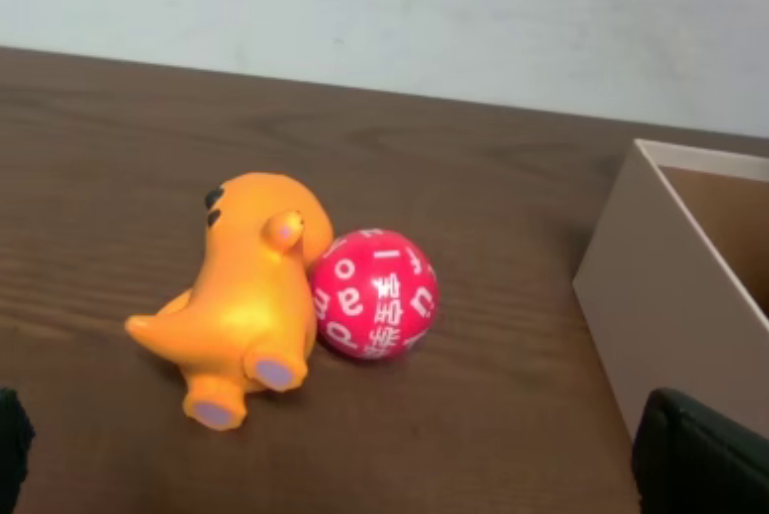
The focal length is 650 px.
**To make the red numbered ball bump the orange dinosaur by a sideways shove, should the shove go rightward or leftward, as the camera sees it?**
leftward

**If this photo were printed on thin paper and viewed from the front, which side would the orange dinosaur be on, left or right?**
left

